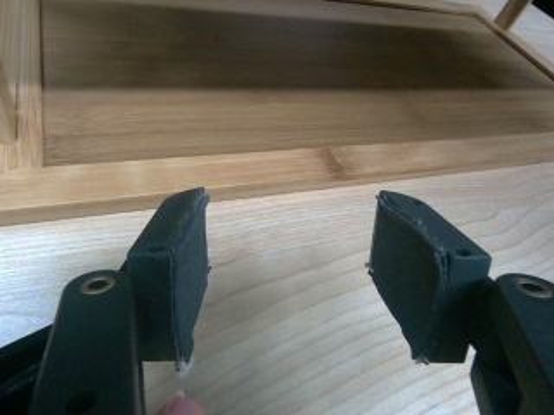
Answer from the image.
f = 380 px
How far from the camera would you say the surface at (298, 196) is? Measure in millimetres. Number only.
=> 186
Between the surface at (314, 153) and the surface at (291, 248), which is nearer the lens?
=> surface at (291, 248)
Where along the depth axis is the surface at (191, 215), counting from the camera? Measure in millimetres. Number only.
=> 88
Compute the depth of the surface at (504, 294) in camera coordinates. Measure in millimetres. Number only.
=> 69
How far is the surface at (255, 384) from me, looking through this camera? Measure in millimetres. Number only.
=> 125
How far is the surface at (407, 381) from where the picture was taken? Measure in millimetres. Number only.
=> 142
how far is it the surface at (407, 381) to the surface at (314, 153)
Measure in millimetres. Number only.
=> 111
